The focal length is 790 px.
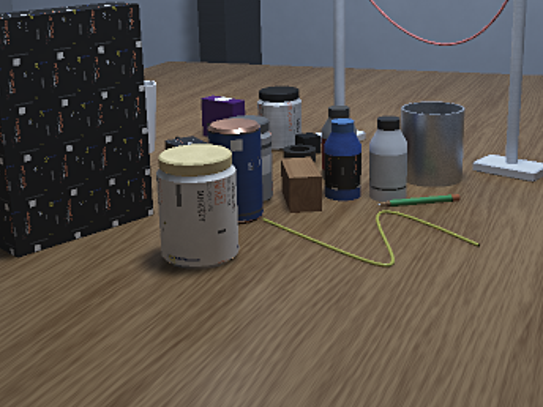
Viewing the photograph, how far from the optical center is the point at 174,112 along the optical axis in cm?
161.7

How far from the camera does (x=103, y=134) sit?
0.947m

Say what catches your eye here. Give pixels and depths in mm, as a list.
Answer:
- jar [281,114]: 1282 mm
- block [300,185]: 1015 mm

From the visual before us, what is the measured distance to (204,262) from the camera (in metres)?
0.855

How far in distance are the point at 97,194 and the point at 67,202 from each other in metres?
0.042

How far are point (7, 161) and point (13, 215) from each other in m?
0.063

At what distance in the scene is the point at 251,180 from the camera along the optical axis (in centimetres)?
97.5

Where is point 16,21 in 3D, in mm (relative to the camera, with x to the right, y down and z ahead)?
(-275, -197, 836)

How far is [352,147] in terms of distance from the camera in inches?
41.15

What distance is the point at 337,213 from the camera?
3.345ft

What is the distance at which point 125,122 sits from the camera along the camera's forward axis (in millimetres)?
966

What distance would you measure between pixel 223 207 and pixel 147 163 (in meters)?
0.198

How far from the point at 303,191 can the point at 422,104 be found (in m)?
0.259

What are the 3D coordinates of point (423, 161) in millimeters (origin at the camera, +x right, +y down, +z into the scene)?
(209, -58, 1104)

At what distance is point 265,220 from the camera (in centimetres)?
99.3
